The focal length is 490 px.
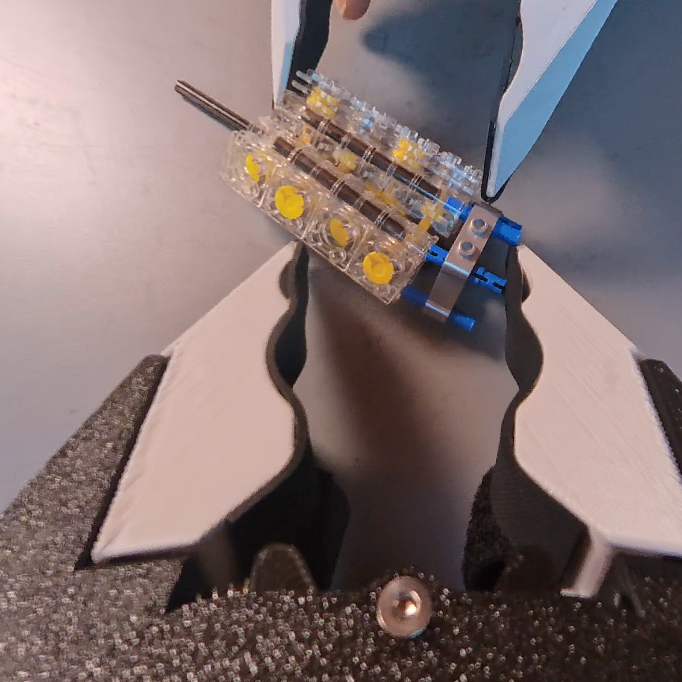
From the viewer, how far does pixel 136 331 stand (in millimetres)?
159

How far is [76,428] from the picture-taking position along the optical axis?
154 millimetres

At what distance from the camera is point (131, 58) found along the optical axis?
17.9 cm

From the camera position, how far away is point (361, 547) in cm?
14.2

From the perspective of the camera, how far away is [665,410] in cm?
7.5

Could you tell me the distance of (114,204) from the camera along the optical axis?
167 mm

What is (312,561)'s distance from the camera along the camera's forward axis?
0.466 feet

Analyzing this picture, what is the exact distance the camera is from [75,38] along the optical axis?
0.594ft

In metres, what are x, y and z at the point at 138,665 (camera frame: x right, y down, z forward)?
(-0.019, 0.031, 0.054)

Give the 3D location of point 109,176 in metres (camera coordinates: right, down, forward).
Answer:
(-0.074, -0.056, 0.170)

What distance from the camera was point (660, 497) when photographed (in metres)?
0.064
